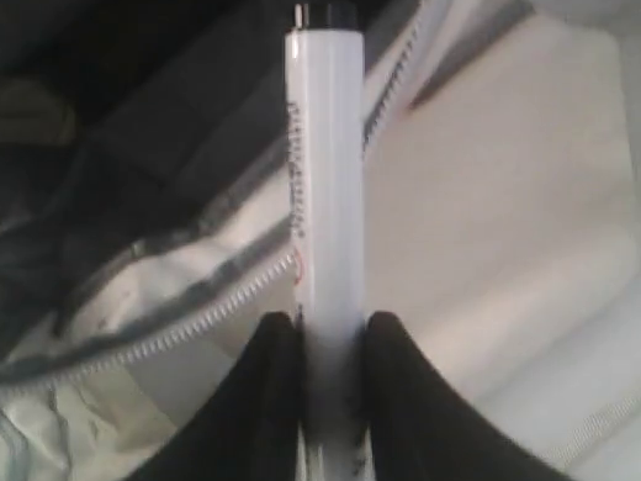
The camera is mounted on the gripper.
Length of the straight line joining the marker at (328, 167) and the bag at (501, 191)?
1. 16 cm
2. 5 cm
3. 9 cm
1
i need the depth for the surface at (128, 27)
1. 16 cm
2. 27 cm
2
How far would I have to move to get from the surface at (395, 216) to the surface at (149, 238) in a straight line?
1. 11 cm
2. 6 cm
3. 3 cm
1
Estimate how far from the lens the bag at (501, 191) is.
1. 13 cm
2. 7 cm
3. 24 cm
4. 44 cm
3
